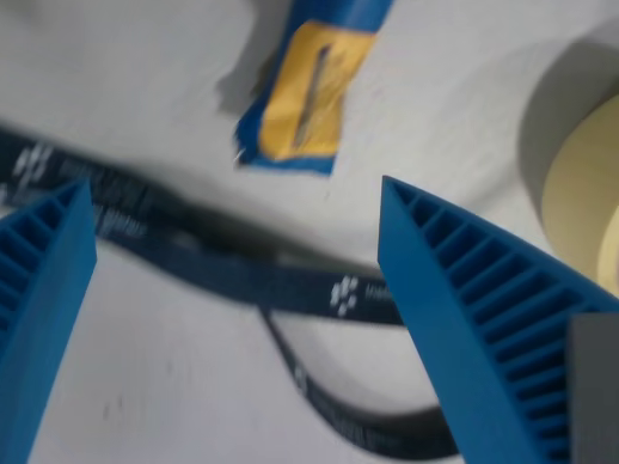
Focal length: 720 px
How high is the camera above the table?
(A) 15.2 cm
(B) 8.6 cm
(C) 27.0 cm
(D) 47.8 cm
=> C
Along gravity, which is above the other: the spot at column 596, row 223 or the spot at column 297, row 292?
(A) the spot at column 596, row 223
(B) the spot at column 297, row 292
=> A
